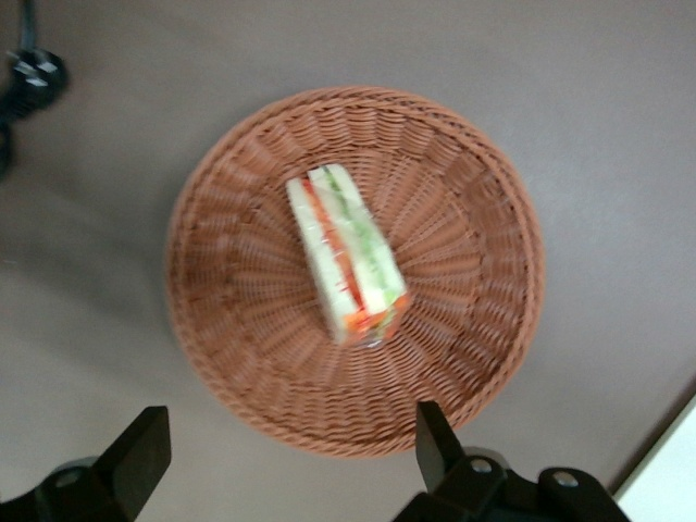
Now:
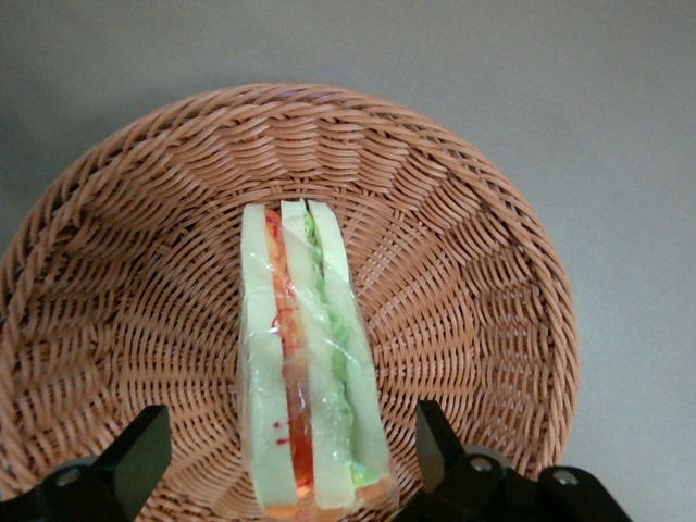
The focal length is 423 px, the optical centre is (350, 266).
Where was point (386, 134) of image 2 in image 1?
[357, 106]
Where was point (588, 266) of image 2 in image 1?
[539, 148]
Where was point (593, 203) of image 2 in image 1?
[528, 101]
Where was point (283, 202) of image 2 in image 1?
[309, 172]
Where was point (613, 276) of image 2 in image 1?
[561, 149]
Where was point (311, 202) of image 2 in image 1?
[328, 166]
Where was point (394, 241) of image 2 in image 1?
[391, 174]
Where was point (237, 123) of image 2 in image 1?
[266, 131]
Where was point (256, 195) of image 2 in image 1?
[291, 172]
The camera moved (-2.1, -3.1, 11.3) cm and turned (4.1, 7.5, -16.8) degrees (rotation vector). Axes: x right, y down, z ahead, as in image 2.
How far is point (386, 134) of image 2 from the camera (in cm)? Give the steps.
Match in image 1: (357, 106)
Lens distortion: small
With the camera's turn undone = (357, 106) rotated by (-4.1, -7.5, 16.8) degrees = (343, 140)
Disparity in x = 343 - 386 = -43 px
Pixels from centre = 343 - 350 = -7 px
Depth = (focal length * move right - pixels from centre * move ahead) / disparity = (423 * (-2.1) - (-7) * 11.3) / (-43) = (-888.3 - (-79.1)) / (-43) = -809.2 / (-43) = 18.8 cm
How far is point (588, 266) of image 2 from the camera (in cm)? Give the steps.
Match in image 1: (539, 148)
Lens distortion: small
With the camera's turn undone = (539, 148) rotated by (-4.1, -7.5, 16.8) degrees = (494, 233)
Disparity in x = 494 - 588 = -94 px
Pixels from centre = 494 - 350 = 144 px
Depth = (focal length * move right - pixels from centre * move ahead) / disparity = (423 * (-2.1) - 144 * 11.3) / (-94) = (-888.3 - 1627.2) / (-94) = -2515.5 / (-94) = 26.8 cm
